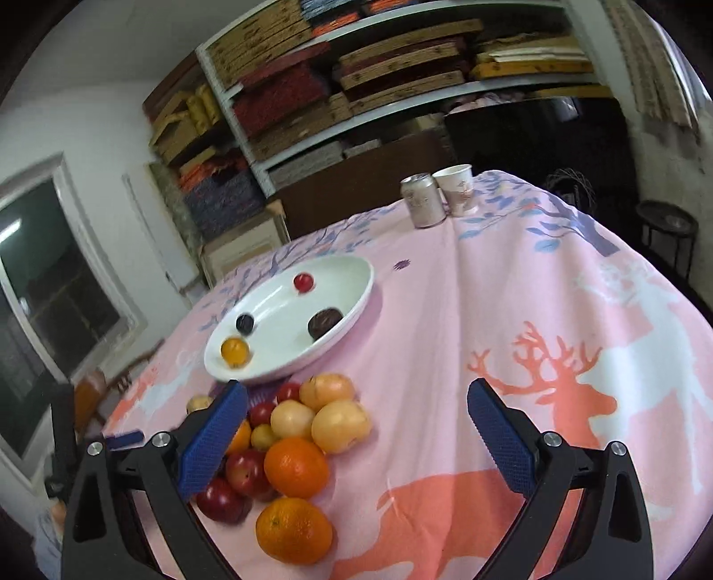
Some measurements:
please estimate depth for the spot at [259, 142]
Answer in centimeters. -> 112.1 cm
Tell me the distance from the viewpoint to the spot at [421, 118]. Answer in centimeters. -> 101.6 cm
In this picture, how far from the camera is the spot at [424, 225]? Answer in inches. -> 18.3 in
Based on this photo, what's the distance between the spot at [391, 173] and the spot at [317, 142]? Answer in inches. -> 14.9 in
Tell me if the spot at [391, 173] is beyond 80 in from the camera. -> No
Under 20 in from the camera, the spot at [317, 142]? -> No
